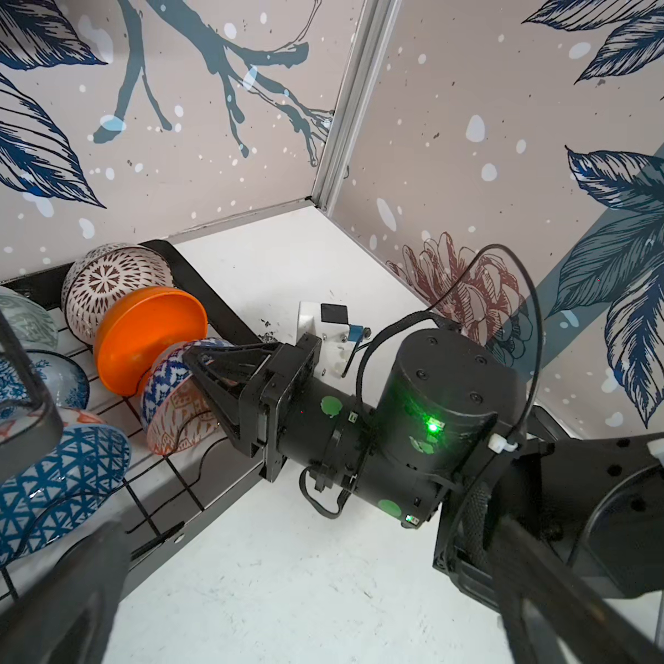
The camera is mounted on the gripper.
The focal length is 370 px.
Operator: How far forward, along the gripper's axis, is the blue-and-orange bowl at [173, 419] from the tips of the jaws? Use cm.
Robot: Along where the gripper points, the separation between its tips and the blue-and-orange bowl at [173, 419] is 20.1 cm.
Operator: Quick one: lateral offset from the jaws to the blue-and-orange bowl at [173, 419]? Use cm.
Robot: The lateral move that lines the hand up with the blue-and-orange bowl at [173, 419] is 11.4 cm to the left.
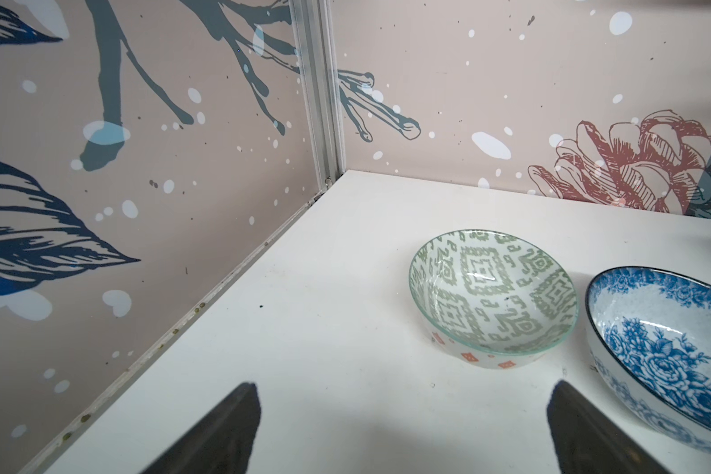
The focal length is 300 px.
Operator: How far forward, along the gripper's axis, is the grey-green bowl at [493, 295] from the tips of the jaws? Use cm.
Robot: Along where the gripper points, the separation between its tips and the grey-green bowl at [493, 295] is 15.8 cm.
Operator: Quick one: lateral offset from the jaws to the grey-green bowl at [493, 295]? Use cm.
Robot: The lateral move that lines the hand up with the grey-green bowl at [493, 295] is 8.8 cm to the right.
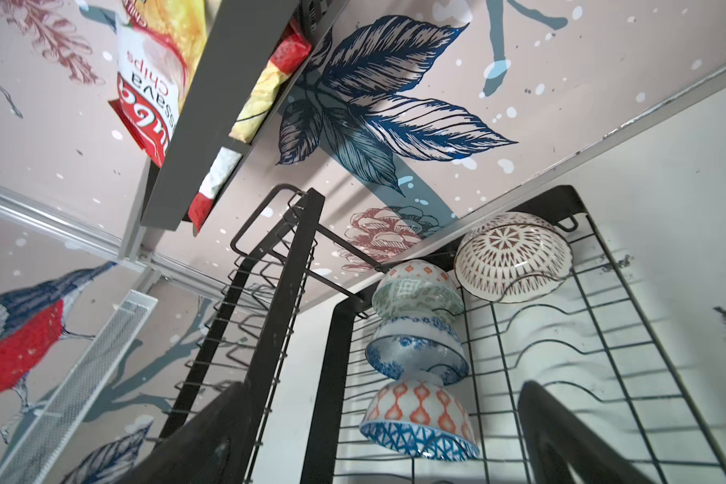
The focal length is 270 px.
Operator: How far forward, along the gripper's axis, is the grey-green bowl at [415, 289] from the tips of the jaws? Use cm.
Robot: Along where the gripper points, the separation between its tips and the grey-green bowl at [415, 289] is 20.0 cm.
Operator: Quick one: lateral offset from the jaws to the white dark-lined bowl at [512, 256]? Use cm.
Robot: The lateral move that lines the hand up with the white dark-lined bowl at [512, 256] is 15.8 cm to the right.
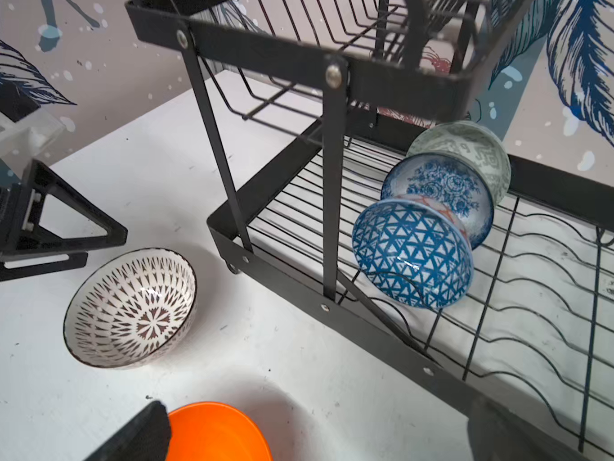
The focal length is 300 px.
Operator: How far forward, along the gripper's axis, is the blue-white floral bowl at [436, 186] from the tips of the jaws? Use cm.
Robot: Along where the gripper points, the separation between its tips and the blue-white floral bowl at [436, 186] is 25.1 cm.
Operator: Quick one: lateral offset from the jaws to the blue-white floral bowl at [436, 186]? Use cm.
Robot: The lateral move that lines the hand up with the blue-white floral bowl at [436, 186] is 12.9 cm to the right.
